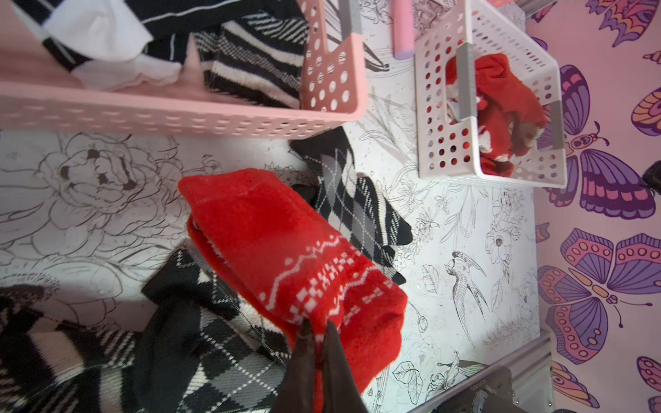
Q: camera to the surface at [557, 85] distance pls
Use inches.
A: about 15.9 in
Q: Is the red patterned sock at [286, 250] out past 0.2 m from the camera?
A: no
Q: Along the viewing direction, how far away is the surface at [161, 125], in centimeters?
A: about 15.7 cm
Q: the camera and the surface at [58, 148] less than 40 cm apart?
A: yes
